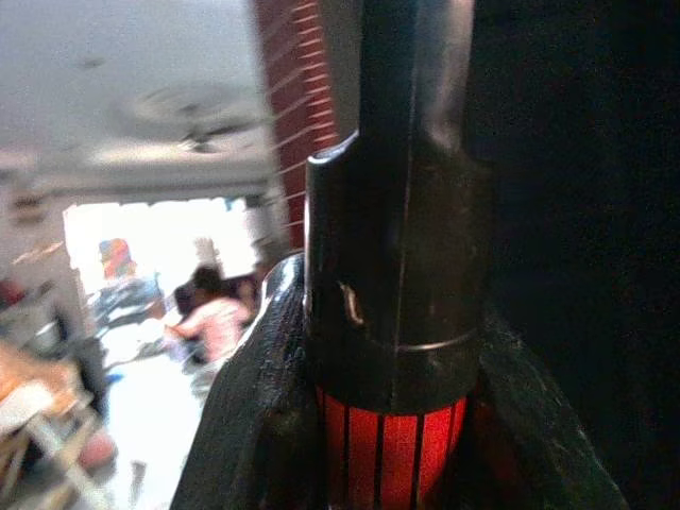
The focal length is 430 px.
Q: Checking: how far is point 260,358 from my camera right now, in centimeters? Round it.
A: ~6cm
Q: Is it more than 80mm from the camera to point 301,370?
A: Nope
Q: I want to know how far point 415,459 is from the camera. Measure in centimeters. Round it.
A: ~6cm
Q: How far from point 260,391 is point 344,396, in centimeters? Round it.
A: ~1cm
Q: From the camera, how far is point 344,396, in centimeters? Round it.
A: ~6cm
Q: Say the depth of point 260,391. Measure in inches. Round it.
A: ~2in
